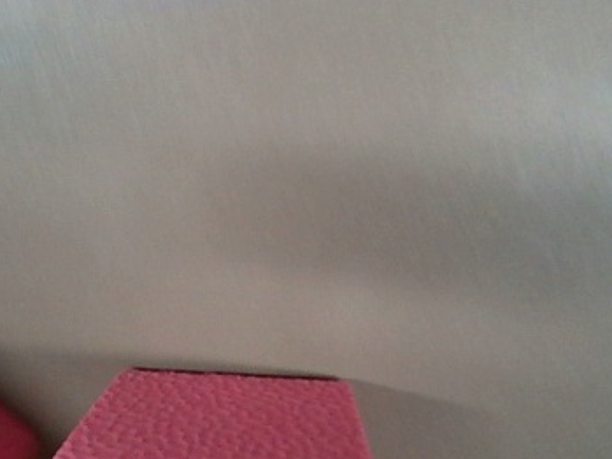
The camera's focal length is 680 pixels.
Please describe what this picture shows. The picture shows a mostly empty, smooth grey surface with soft shadows, a pinkish-red, flat-ended piece at the bottom edge that is probably a gripper finger, and a small part of another reddish item in the lower left corner.
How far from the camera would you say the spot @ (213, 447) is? It's about 12.7 centimetres away.
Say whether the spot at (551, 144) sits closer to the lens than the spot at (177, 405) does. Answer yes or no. No.
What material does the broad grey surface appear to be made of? It appears to be made of brushed metal.
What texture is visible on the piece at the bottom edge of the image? A bumpy, pebbled texture
